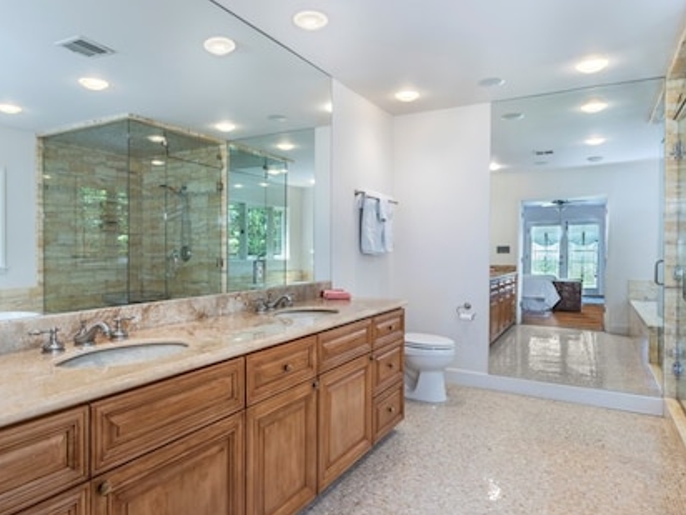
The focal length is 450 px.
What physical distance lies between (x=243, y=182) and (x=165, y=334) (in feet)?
3.62

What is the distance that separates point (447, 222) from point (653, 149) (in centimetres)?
301

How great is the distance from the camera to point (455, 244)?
4041 mm

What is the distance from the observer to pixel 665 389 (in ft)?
11.4

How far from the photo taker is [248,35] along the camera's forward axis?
2452mm

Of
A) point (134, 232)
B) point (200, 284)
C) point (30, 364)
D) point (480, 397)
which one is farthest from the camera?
point (480, 397)

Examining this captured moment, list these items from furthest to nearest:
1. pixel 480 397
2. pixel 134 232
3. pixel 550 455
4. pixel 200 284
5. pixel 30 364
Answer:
pixel 480 397 → pixel 550 455 → pixel 200 284 → pixel 134 232 → pixel 30 364

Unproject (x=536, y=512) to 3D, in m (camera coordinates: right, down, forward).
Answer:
(0.87, 1.15, 2.12)

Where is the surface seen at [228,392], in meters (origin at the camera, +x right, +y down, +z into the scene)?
(-0.40, 0.46, 1.52)

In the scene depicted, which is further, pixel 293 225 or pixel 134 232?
pixel 293 225

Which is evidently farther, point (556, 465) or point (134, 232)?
point (556, 465)

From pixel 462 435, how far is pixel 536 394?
1169mm

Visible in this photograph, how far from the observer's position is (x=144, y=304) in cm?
193

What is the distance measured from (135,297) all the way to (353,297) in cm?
187

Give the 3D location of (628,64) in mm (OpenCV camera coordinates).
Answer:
(1900, -1299, 3117)

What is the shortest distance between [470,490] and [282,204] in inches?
76.4

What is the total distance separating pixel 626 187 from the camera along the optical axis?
619 cm

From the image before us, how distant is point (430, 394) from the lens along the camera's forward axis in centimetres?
358

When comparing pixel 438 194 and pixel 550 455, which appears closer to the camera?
pixel 550 455

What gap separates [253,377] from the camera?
64.7 inches

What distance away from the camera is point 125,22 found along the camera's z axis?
6.25ft

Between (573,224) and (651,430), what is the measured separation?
618 centimetres

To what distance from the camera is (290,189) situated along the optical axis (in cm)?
299
